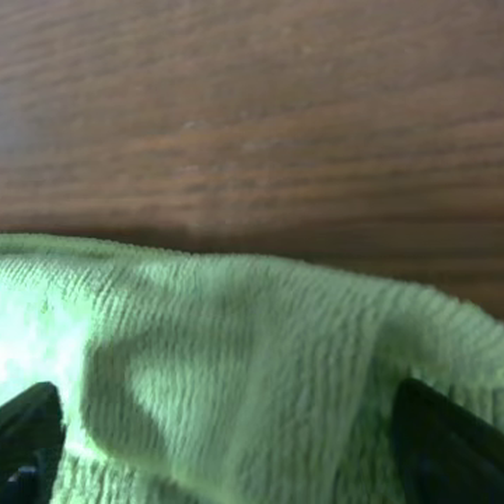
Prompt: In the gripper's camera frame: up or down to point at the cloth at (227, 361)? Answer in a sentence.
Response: In my own camera frame, to point at the cloth I have to go up.

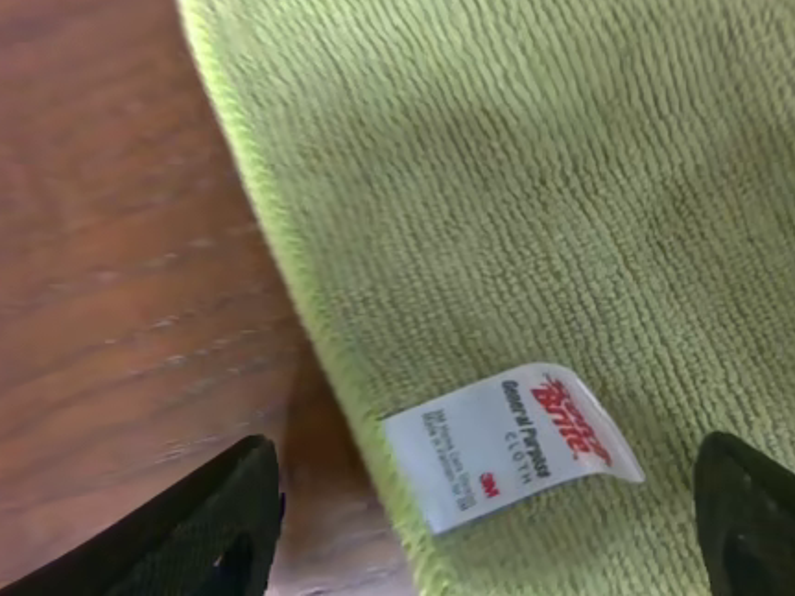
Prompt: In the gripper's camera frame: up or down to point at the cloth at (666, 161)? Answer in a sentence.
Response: In my own camera frame, to point at the cloth I have to go up.

